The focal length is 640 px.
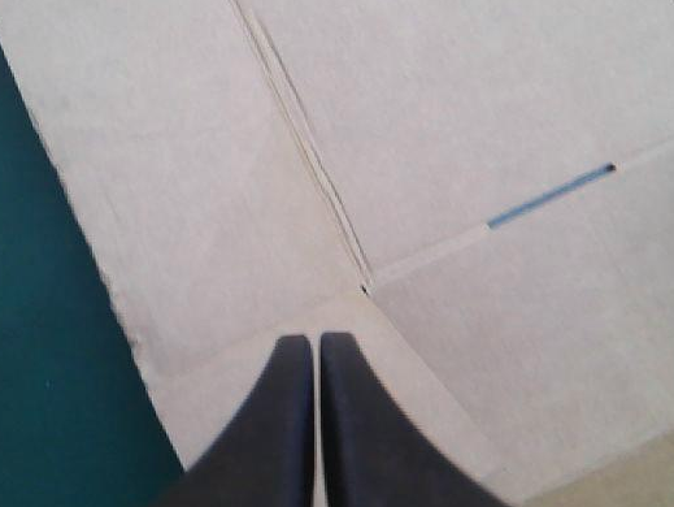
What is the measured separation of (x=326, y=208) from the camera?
0.277 meters

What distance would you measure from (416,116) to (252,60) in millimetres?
77

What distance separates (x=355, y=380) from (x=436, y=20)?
0.224 meters

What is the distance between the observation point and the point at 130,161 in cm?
27.7

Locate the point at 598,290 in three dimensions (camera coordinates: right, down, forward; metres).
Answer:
(0.109, 0.015, 0.277)

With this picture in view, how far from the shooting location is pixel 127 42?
0.279 m

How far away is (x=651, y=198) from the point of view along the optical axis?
10.96 inches

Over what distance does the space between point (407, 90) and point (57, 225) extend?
164 mm

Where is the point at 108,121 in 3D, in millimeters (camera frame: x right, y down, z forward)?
(-101, -58, 278)

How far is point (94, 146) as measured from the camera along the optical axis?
27.7 centimetres

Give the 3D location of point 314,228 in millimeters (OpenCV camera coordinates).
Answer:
(-10, -11, 277)

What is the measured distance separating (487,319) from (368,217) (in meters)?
0.066

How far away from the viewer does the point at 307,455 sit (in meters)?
0.088

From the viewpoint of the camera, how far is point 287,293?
0.276m

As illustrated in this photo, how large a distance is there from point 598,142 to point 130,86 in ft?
0.672

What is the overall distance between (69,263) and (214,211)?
0.220 feet

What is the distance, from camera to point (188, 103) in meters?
0.279

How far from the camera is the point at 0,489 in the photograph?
0.275 m
